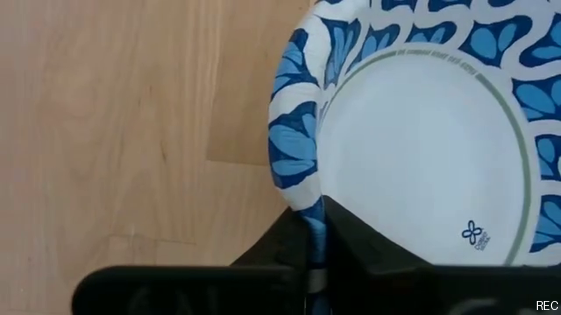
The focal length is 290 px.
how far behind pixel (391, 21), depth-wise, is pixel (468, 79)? 2.1 cm
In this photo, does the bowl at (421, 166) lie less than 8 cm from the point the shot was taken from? no
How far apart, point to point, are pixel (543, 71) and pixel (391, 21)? 8.5 cm
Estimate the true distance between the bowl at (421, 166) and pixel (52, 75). 20.3 cm
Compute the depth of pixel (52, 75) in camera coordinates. 15.2 cm
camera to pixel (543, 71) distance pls 14.1 cm
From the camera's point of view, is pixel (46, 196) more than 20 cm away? no
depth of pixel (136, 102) 15.4 cm
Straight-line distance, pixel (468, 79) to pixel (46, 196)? 23.3 cm
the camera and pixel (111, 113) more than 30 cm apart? no
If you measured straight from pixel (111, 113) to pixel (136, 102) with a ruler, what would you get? 1.4 cm
